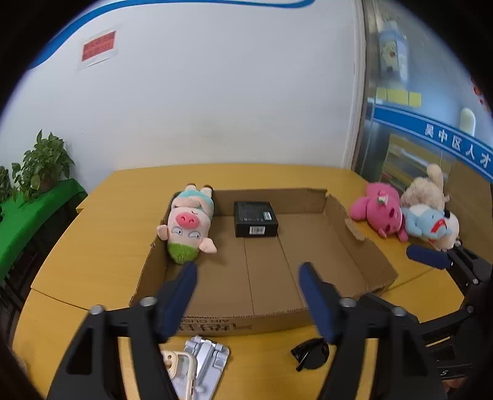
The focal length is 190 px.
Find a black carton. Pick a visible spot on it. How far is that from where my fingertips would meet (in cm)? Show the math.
Where the fingertips would meet: at (247, 262), depth ≈ 13.1 cm
Black carton: at (254, 218), depth ≈ 44.7 cm
Ahead = object depth − fingertip depth = 44.7 − 13.1 = 31.6 cm
Right of the fingertips ≈ 1.7 cm
Down from the fingertips ≈ -2.1 cm
Straight-line distance = √(ahead² + right² + down²) = √(31.6² + 1.7² + (-2.1)²) = 31.7 cm
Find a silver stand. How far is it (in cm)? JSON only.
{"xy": [206, 363], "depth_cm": 20.0}
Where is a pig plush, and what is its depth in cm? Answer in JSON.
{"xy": [188, 222], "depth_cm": 33.9}
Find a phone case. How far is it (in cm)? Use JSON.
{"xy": [179, 366], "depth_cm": 18.5}
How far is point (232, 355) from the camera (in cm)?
22.9
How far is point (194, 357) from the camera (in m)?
0.20
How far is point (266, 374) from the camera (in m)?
0.20
